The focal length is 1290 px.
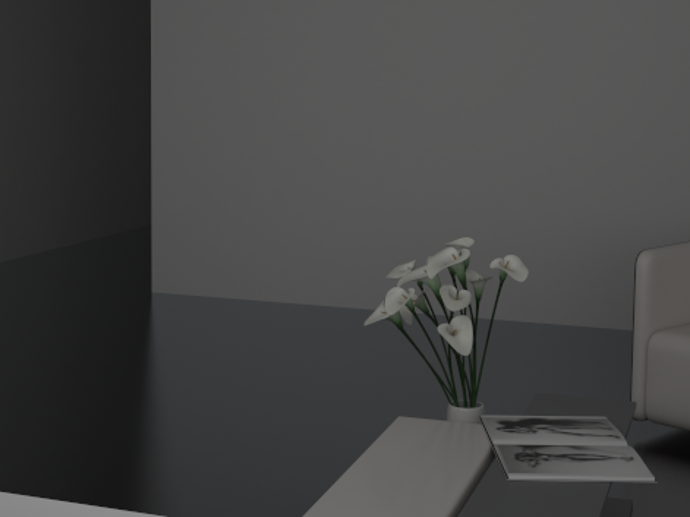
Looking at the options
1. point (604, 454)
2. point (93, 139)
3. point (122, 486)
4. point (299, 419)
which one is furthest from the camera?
point (93, 139)

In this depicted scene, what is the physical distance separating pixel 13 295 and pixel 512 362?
2954 millimetres

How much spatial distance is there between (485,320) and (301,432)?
2.25 m

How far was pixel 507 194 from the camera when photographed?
6.56 meters

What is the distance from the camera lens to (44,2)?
8.56 meters

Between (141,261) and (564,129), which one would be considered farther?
(141,261)

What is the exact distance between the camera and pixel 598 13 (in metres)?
6.29

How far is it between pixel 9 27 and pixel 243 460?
190 inches

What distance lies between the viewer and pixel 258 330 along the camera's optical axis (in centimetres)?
632

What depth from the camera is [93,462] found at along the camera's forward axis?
4.23 meters

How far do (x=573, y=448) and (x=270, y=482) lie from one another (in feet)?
3.63

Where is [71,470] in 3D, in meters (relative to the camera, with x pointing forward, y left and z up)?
(4.13, 0.88, -0.68)

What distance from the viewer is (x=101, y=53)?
9.34 m

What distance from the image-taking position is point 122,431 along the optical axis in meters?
4.58

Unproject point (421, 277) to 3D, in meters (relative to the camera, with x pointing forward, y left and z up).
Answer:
(3.67, -0.21, -0.05)

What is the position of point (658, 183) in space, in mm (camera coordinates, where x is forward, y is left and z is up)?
(6315, -1514, 366)

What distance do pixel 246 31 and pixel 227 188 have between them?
0.86m

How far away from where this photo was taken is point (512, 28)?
6435 mm

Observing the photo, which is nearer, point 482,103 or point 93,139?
point 482,103

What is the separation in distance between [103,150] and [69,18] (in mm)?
1058

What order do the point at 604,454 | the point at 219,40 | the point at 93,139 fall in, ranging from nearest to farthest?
1. the point at 604,454
2. the point at 219,40
3. the point at 93,139

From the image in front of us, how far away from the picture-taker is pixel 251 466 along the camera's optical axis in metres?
4.22

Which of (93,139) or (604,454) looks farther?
(93,139)
